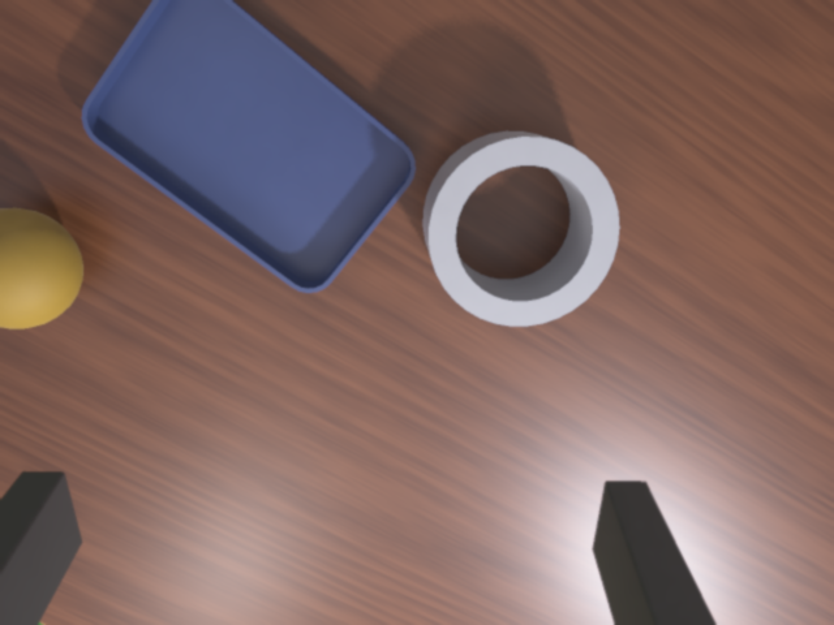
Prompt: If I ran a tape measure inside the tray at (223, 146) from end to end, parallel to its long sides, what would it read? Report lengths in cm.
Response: 15.9

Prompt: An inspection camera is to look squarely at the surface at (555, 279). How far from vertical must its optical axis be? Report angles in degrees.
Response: 90

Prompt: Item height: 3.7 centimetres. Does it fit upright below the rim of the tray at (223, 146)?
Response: No.

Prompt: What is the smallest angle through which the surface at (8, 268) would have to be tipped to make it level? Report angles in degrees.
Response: 23

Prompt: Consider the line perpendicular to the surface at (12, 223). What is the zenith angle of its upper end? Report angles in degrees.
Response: 64

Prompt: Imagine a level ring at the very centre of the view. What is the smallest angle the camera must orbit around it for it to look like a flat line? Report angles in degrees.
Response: 72

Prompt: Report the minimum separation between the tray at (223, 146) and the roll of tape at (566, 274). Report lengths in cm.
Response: 1.3

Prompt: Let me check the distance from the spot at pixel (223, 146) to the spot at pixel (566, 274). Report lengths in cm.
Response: 21.1

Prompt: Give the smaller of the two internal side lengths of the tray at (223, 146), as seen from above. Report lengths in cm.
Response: 10.1

